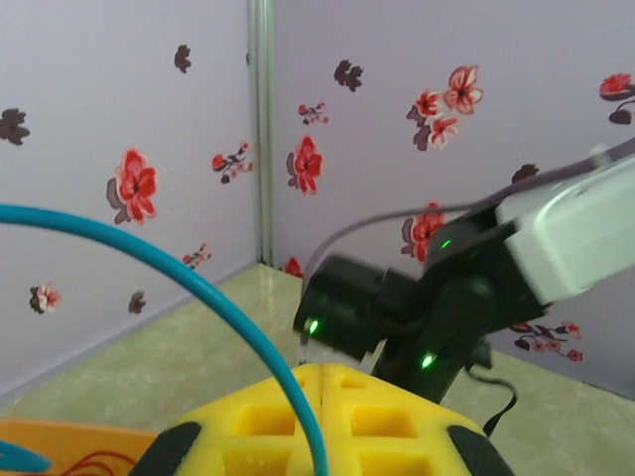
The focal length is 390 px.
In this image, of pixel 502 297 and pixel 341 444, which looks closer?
pixel 341 444

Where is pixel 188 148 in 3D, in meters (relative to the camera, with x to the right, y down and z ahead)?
(-0.226, -0.156, 0.677)

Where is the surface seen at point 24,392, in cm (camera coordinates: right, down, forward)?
(-39.2, 20.6, 51.6)

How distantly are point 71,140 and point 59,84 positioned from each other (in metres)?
0.070

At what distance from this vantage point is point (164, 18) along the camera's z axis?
1.916ft

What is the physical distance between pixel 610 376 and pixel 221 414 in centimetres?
72.7

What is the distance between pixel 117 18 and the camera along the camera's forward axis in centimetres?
53.1

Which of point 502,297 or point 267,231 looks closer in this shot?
point 502,297

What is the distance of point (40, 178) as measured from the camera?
19.67 inches

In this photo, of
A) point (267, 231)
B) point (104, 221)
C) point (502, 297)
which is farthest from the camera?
point (267, 231)

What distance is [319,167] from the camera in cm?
76.9

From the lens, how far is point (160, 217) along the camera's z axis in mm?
665

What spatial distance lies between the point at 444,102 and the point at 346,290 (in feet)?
1.492

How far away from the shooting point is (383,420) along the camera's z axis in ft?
0.233

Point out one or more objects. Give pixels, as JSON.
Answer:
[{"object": "blue cable", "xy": [198, 288]}]

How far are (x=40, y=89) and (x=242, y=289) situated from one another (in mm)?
444

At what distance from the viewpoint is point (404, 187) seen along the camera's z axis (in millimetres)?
689

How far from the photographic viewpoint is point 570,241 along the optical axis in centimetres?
20.8
